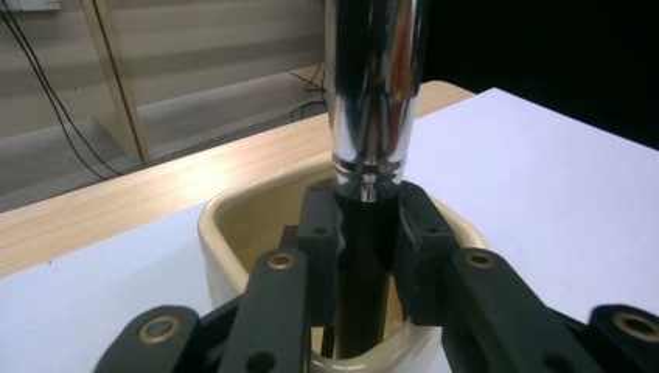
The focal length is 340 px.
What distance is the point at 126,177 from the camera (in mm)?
321

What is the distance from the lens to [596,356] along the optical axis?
0.186 ft

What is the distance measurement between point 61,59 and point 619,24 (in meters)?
1.455

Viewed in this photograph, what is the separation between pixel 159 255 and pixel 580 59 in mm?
980

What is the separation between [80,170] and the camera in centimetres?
126.1

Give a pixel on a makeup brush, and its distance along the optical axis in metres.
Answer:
[372,117], 0.075 metres

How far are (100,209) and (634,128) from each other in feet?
3.315

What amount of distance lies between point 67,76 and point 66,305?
3.749ft

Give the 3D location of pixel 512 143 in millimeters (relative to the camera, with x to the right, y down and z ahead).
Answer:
(220, -52, 406)

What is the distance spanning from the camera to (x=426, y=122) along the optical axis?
429 millimetres

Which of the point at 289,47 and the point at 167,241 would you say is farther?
the point at 289,47

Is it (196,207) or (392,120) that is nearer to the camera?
(392,120)

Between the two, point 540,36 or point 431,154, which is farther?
point 540,36

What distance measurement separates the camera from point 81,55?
3.397ft

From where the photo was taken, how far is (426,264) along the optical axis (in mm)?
76

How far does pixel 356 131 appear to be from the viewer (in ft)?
0.254

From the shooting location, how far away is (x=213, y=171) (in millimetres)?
341

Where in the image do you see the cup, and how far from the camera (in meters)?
[233,226], 0.127 meters

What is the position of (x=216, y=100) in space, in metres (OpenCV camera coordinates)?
(-0.561, -0.428, 1.668)
